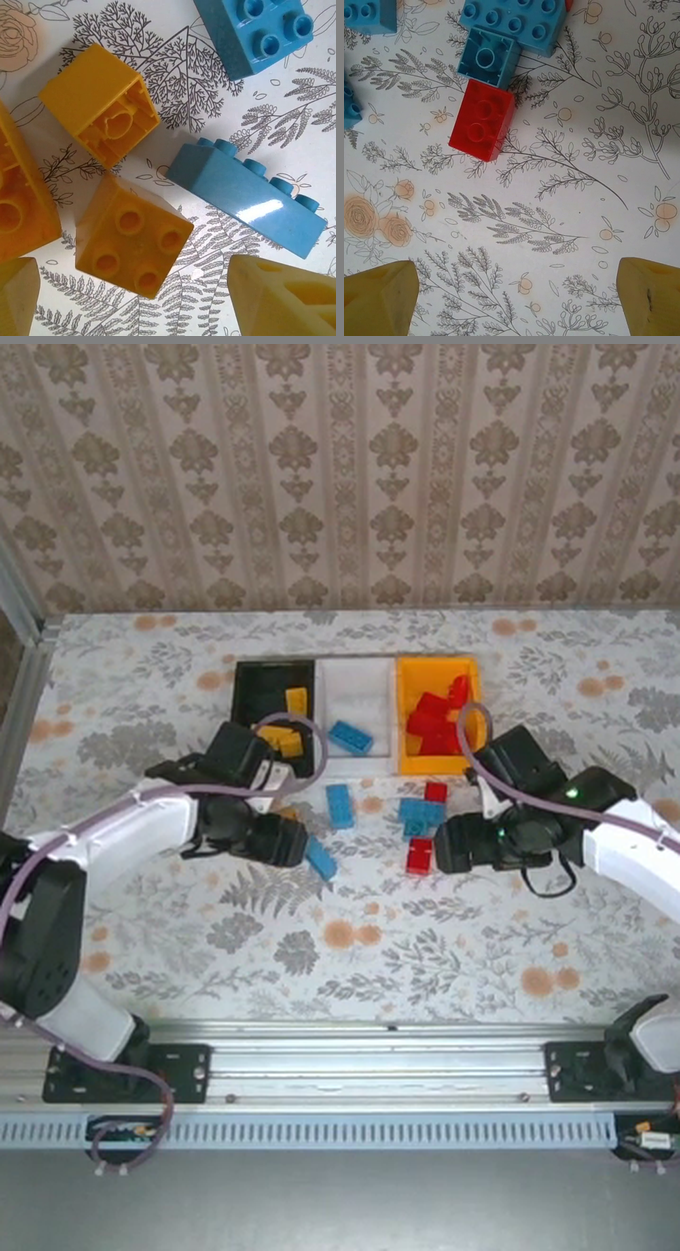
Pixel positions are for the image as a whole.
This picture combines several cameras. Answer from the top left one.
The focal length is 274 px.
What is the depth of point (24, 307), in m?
0.08
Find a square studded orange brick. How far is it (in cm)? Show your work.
Pixel: (133, 241)
Opposite edges: (105, 280), (149, 201)
Apparent size = √((149 − 105)² + (280 − 201)²) = 90 px
Actual size ≈ 3.1 cm
Distance = focal length × actual size ÷ apparent size = 274 × 3.1 ÷ 90 = 9.4 cm
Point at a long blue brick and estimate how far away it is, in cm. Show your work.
Pixel: (249, 196)
Opposite edges: (180, 150), (320, 233)
Apparent size = √((320 − 180)² + (233 − 150)²) = 163 px
Actual size ≈ 6.9 cm
Distance = focal length × actual size ÷ apparent size = 274 × 6.9 ÷ 163 = 11.6 cm
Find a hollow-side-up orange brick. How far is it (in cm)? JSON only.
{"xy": [101, 105], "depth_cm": 9.2}
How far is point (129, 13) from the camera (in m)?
0.12
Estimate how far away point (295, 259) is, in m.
0.15
